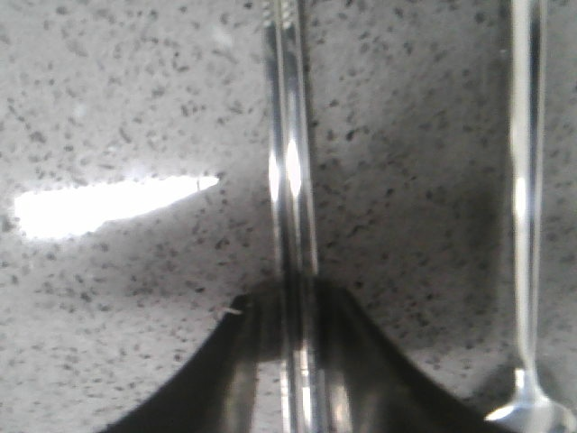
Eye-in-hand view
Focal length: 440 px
[request] What depth does the camera see the point at [559, 321] at, in inches? Digits only.
[reply] 5.1
[request] how far away is the point at [183, 126] from the camera in this shot
(in inches) Digits only.
[reply] 4.3
[request] Has the point at [30, 233] got more than 2.7 inches of space between it and the camera?
[reply] yes
